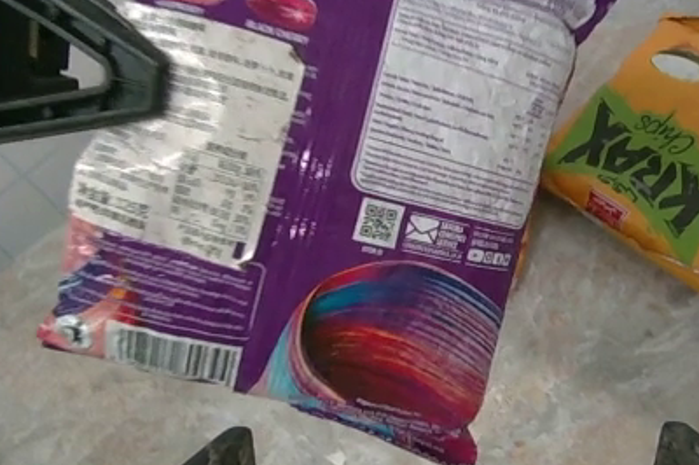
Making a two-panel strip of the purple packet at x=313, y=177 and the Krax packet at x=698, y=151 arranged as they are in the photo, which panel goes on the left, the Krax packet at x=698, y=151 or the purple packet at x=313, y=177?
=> the purple packet
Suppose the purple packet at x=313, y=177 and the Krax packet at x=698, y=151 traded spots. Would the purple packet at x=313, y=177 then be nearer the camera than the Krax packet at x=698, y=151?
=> no
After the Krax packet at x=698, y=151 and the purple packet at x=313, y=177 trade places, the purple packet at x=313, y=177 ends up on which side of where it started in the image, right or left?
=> right
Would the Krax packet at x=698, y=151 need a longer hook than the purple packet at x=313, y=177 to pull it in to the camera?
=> yes
